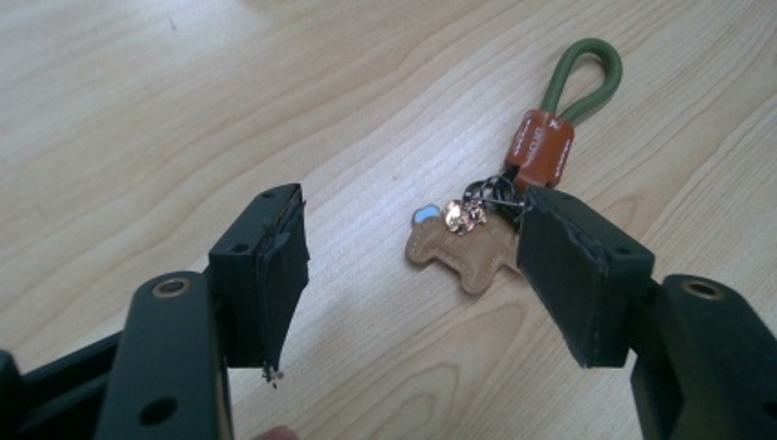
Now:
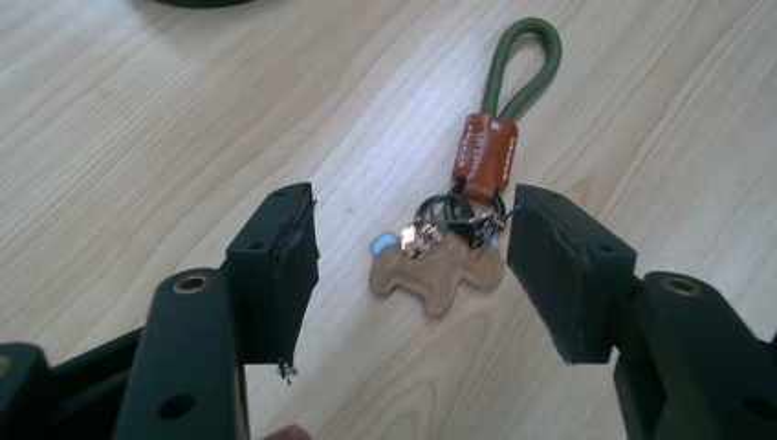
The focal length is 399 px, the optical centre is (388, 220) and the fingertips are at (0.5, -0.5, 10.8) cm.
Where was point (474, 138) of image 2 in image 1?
[531, 132]
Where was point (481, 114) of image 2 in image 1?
[541, 111]
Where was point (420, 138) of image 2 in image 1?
[476, 125]
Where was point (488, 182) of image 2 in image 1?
[540, 176]
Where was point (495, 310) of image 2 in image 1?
[532, 303]
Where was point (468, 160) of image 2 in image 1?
[523, 150]
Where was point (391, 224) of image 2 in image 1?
[437, 197]
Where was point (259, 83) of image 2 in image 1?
[325, 46]
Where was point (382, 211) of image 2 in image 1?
[429, 184]
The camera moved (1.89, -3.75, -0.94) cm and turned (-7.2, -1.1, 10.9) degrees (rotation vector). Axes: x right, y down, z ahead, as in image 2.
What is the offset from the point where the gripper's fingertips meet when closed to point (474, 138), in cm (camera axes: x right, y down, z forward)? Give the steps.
In image 1: (531, 132)
Lens distortion: small
Corrected for the turn = (531, 132) rotated by (7.2, 1.1, -10.9) degrees = (521, 49)
Disparity in y = 49 − 138 = -89 px
Pixels from centre = 49 − 220 = -171 px
Depth = (focal length × move down − pixels from centre × move ahead) / disparity = (399 × (-3.75) − (-171) × (-0.94)) / (-89) = (-1496.25 − 160.74) / (-89) = -1656.99 / (-89) = 18.6 cm
Right of the camera = (x − centre x) × depth / focal length = (474 − 388) × 18.6 / 399 = 4.0 cm
Down from the camera = (y − centre y) × depth / focal length = (138 − 220) × 18.6 / 399 = -3.8 cm
From the fingertips = (right, down, depth) − fingertips = (4.0, -3.8, 18.6) − (0.5, -0.5, 10.8) = (3.5, -3.3, 7.8) cm
Is that point where the fingertips would close? no
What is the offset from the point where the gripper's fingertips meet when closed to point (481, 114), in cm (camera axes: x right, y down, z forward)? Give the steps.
In image 1: (541, 111)
Lens distortion: small
Corrected for the turn = (541, 111) rotated by (7.2, 1.1, -10.9) degrees = (528, 24)
Disparity in y = 24 − 114 = -90 px
Pixels from centre = 24 − 220 = -196 px
Depth = (focal length × move down − pixels from centre × move ahead) / disparity = (399 × (-3.75) − (-196) × (-0.94)) / (-90) = (-1496.25 − 184.24) / (-90) = -1680.49 / (-90) = 18.7 cm
Right of the camera = (x − centre x) × depth / focal length = (481 − 388) × 18.7 / 399 = 4.4 cm
Down from the camera = (y − centre y) × depth / focal length = (114 − 220) × 18.7 / 399 = -5.0 cm
From the fingertips = (right, down, depth) − fingertips = (4.4, -5.0, 18.7) − (0.5, -0.5, 10.8) = (3.9, -4.5, 7.9) cm
Is that point where the fingertips would close? no
